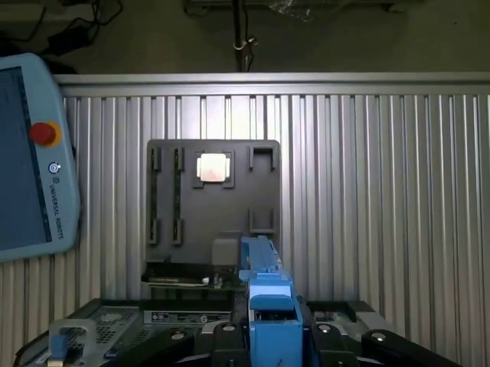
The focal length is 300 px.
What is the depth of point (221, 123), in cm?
47.5
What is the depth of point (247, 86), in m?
0.482
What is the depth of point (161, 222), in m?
0.456
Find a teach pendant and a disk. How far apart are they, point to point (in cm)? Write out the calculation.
Teach pendant: pixel (31, 152), depth ≈ 43.5 cm
Disk: pixel (267, 306), depth ≈ 10.4 cm
Offset in the image plane ≈ 33.2 cm
Depth offset = 43.5 − 10.4 = 33.1 cm
Distance = √(offset in the image plane² + depth offset²) = √(33.2² + 33.1²) = 46.9 cm
